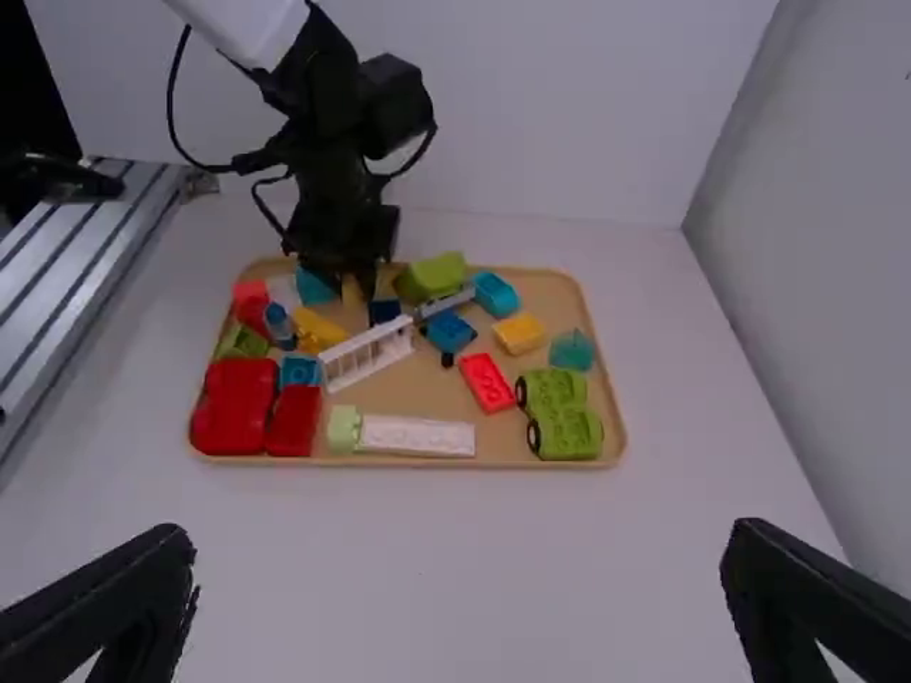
Quick check: the green block located at x=343, y=430 or the wooden tray located at x=432, y=392, which is closer to the claw? Tell me briefly.

Go with the green block.

